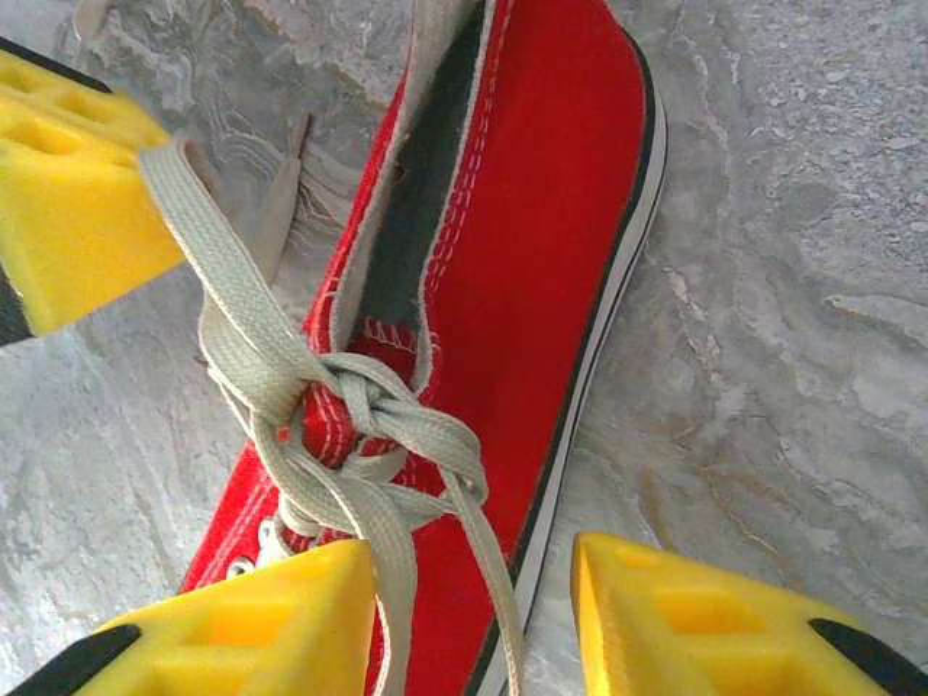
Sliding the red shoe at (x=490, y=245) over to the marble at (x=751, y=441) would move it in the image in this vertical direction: down.
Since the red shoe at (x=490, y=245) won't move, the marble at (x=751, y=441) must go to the left in the image to meet it.
